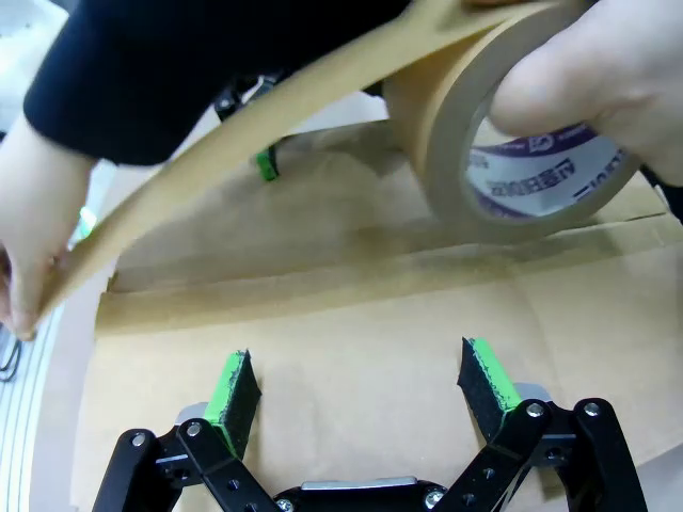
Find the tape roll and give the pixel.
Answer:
[512, 160]

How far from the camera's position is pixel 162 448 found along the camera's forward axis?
0.305ft
